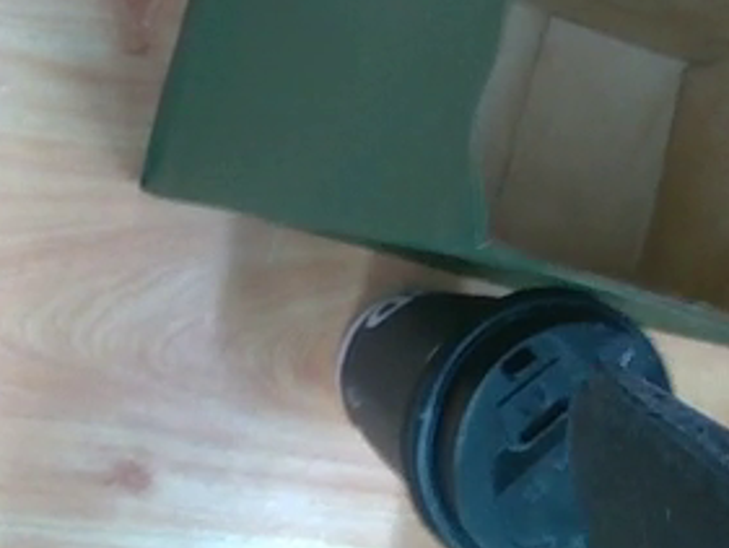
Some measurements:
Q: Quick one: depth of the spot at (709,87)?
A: It's 462 millimeters away.
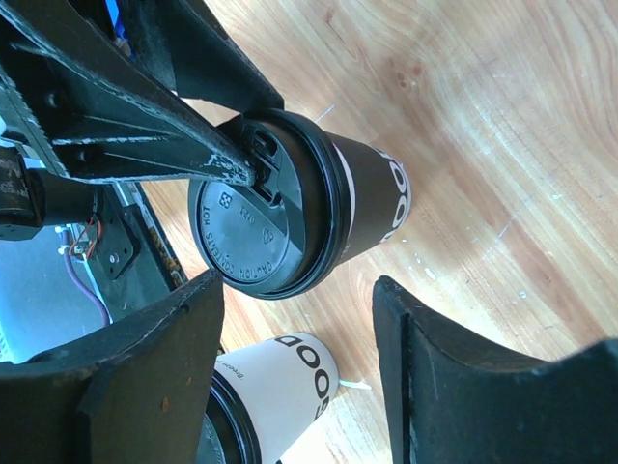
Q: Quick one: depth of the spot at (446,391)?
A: It's 62 millimeters away.
